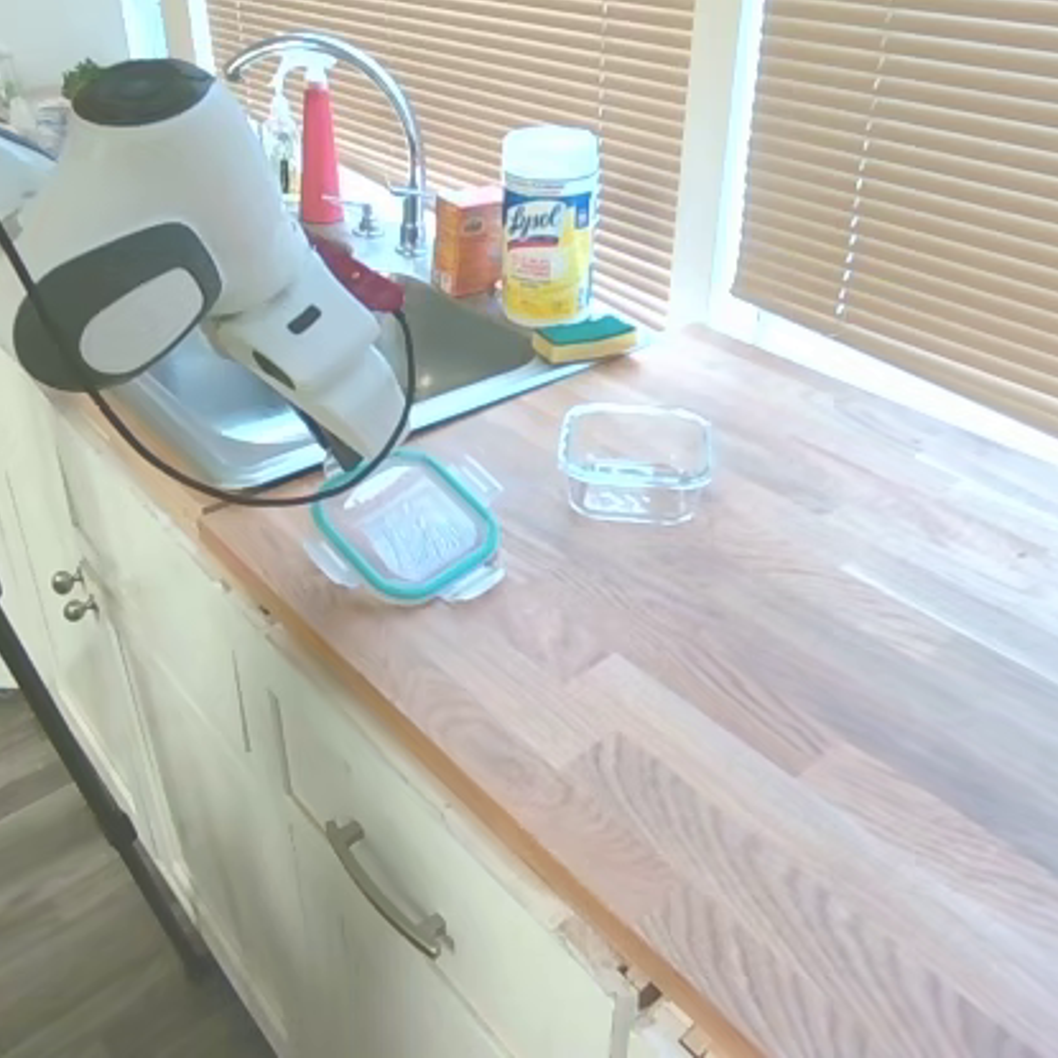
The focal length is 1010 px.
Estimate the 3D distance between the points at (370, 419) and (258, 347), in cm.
8.2
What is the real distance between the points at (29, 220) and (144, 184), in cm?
6.2
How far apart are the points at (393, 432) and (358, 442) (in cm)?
2.8
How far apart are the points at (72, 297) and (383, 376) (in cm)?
19.2
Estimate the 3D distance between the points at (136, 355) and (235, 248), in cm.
8.1
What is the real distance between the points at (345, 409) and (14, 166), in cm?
22.5
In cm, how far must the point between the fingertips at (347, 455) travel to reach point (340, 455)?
2.5
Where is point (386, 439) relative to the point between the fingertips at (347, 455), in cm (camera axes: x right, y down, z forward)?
4.8, -1.1, -14.5
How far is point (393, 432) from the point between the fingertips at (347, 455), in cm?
15.4
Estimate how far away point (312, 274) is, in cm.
61.8
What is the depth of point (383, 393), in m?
0.633
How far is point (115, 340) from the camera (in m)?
0.518
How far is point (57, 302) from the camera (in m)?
0.495
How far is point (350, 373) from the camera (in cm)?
61.9
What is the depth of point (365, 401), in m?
0.625
